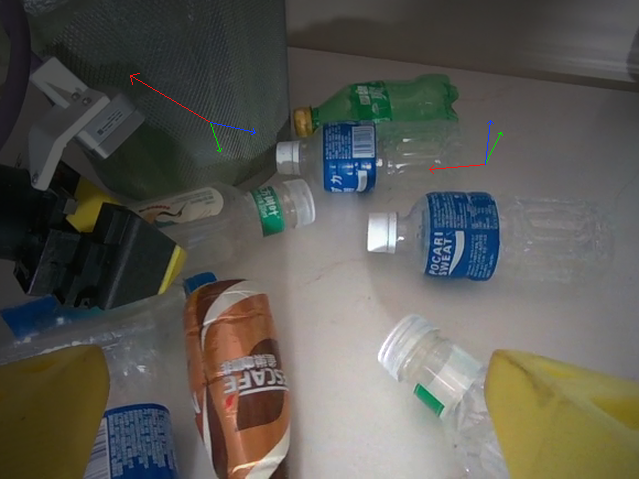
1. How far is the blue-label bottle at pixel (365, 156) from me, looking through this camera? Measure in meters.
~0.36 metres
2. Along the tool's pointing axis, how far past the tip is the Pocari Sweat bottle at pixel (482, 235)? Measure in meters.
~0.19 metres
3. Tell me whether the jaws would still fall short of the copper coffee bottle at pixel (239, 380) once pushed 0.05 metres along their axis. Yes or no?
yes
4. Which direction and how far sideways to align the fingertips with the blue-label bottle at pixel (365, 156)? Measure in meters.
right: 0.06 metres
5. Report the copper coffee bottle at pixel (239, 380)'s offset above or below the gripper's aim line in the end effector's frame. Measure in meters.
down: 0.12 metres
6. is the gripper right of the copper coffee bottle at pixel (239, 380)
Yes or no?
yes
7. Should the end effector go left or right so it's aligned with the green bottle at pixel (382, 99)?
right
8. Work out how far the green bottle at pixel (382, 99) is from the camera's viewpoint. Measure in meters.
~0.41 metres
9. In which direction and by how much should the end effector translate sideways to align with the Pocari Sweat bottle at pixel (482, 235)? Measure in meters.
right: 0.12 metres
